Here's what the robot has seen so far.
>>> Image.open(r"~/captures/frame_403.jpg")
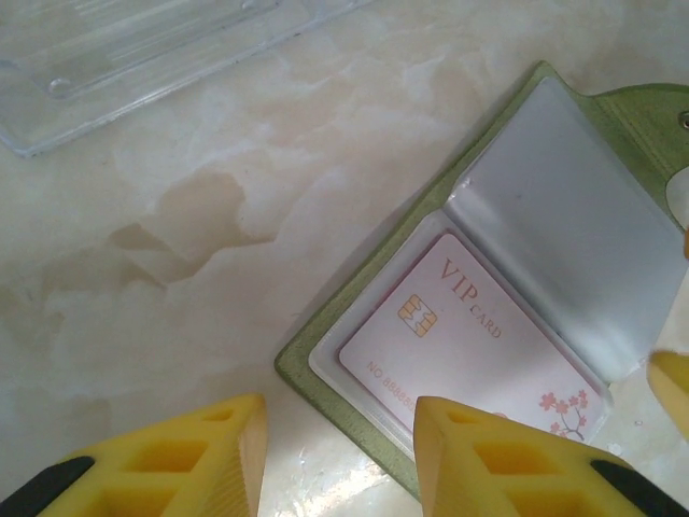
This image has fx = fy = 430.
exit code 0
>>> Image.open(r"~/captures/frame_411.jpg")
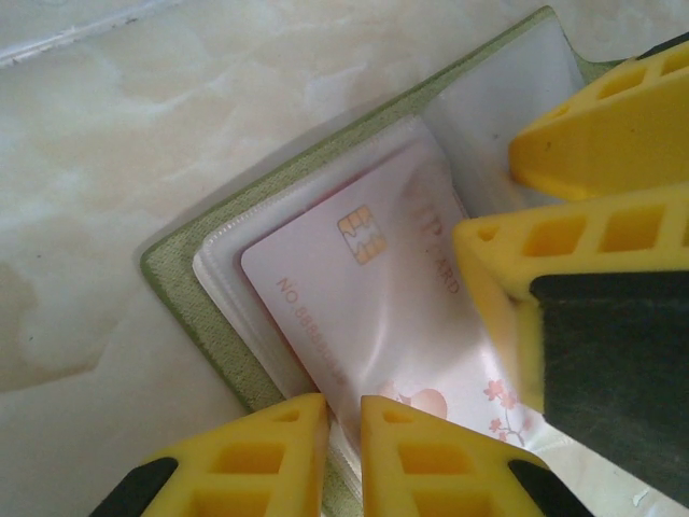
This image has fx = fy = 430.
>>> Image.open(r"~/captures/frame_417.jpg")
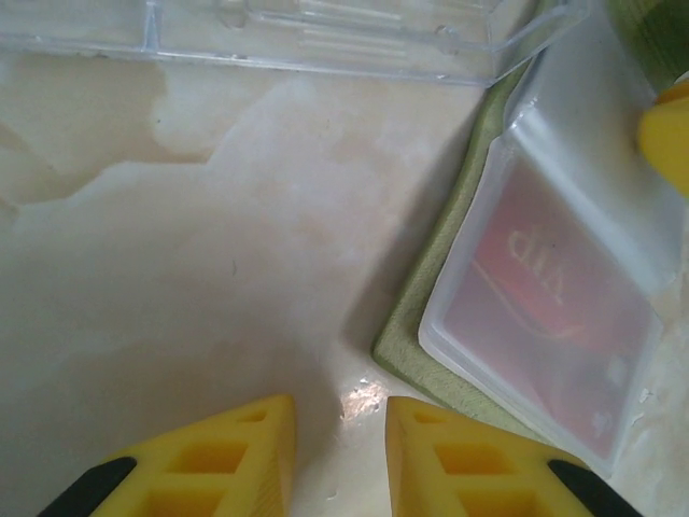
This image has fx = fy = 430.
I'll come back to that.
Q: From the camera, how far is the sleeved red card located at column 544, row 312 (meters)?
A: 0.121 metres
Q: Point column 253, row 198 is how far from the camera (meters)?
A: 0.093 metres
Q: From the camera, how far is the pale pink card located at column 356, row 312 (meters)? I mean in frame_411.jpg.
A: 0.097 metres
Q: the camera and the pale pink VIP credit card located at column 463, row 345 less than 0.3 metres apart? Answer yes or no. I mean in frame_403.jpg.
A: yes
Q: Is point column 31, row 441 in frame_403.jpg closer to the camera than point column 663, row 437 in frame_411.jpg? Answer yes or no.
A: no
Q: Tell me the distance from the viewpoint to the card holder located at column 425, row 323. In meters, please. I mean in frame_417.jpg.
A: 0.101 metres
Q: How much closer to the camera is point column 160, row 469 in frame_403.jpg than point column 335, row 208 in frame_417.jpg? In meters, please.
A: 0.030 metres
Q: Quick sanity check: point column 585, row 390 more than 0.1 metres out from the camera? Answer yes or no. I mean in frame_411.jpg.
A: no
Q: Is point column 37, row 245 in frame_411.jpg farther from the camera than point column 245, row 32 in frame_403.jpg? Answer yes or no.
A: no
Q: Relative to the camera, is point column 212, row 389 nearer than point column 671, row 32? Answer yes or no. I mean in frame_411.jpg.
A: yes
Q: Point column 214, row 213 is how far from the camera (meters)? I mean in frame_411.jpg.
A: 0.091 metres
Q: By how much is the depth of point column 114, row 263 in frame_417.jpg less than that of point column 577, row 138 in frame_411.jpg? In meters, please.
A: 0.024 metres
